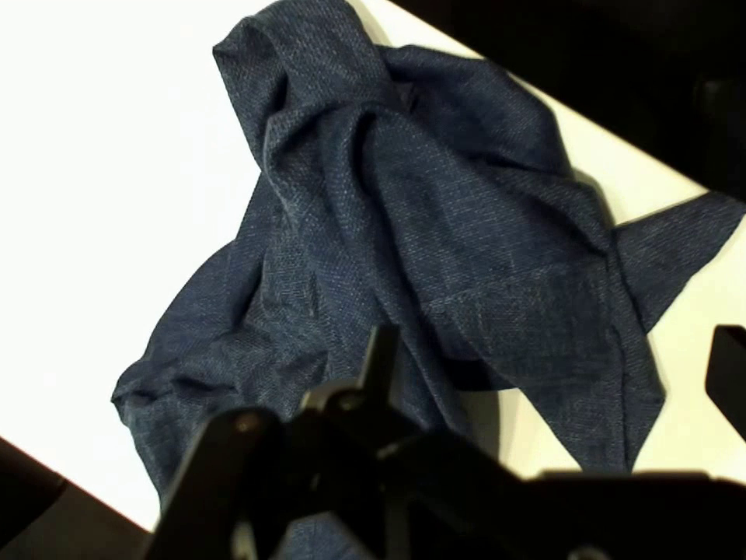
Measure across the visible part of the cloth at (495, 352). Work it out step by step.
Actual size: about 45.1 cm
Edge pixels: (232, 240), (654, 421)
Size in pixels = sqrt((654 - 232)^2 + (421 - 240)^2) = 459 px
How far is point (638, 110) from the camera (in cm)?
119.6
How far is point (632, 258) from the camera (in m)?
0.497
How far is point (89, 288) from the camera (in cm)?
66.4
